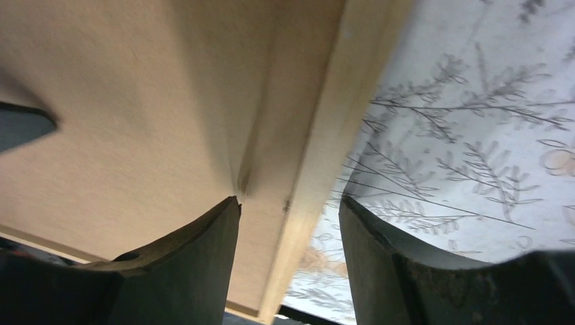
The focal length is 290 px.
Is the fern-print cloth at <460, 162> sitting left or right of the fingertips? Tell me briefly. Horizontally, the fern-print cloth at <460, 162> is offset from the gripper to the right.
